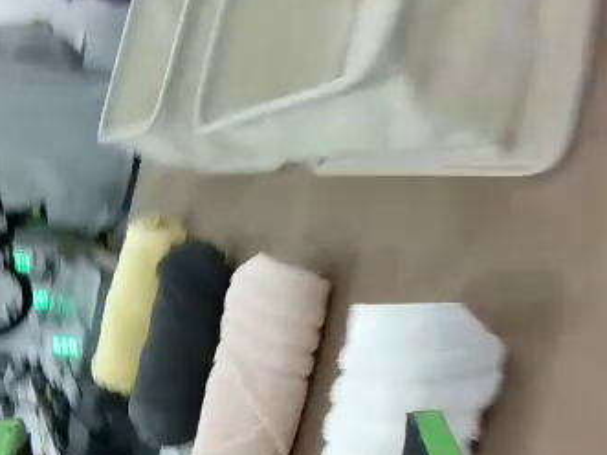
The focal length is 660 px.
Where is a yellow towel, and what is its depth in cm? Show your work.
Pixel: (112, 331)
Edge pixels: (102, 387), (161, 219)
Span in pixels = sqrt((161 - 102)**2 + (387 - 219)**2) = 178 px
True span ~ 22.9 cm
Distance = focal length * true span / span in pixels = 660 * 22.9 / 178 = 84.9 cm
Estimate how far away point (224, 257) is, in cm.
67.8
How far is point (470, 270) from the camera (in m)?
0.38
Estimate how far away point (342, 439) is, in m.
0.33
